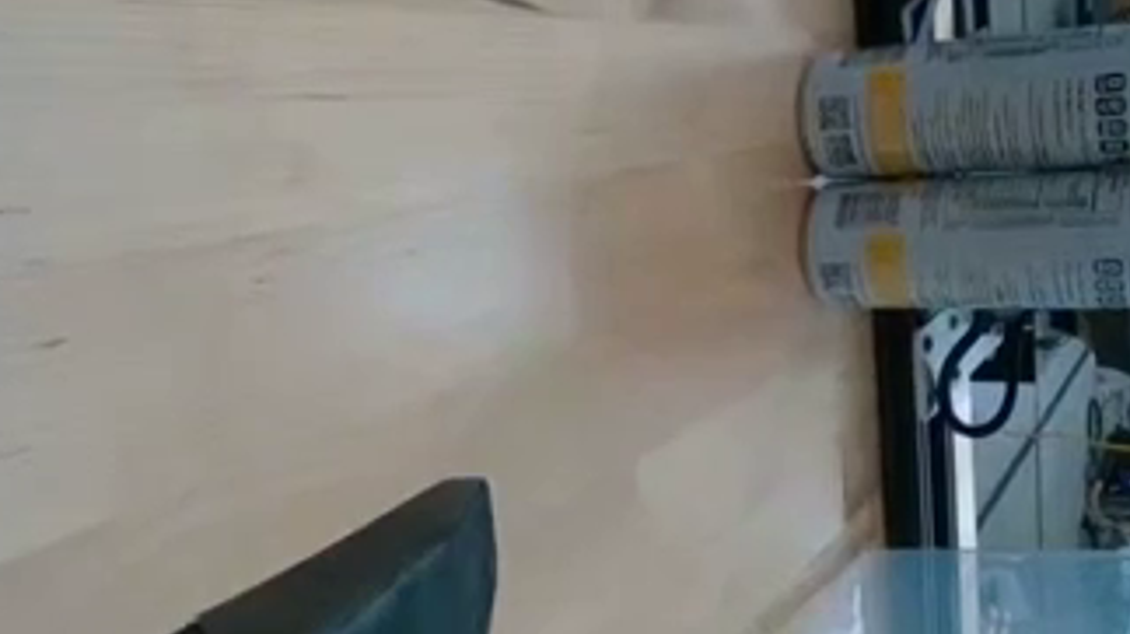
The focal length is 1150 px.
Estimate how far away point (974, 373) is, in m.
0.645
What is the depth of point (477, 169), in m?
0.302
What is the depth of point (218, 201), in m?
0.228
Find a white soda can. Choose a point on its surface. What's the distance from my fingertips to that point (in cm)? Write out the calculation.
Where the fingertips would meet: pixel (826, 535), depth ~ 10.9 cm
White soda can: pixel (998, 103), depth ~ 45.1 cm
Ahead = object depth - fingertip depth = 45.1 - 10.9 = 34.2 cm
Right of the fingertips ~ 10.1 cm
Down from the fingertips ~ -11.2 cm
Straight-line distance = sqrt(ahead**2 + right**2 + down**2) = sqrt(34.2**2 + 10.1**2 + (-11.2)**2) = 37.4 cm
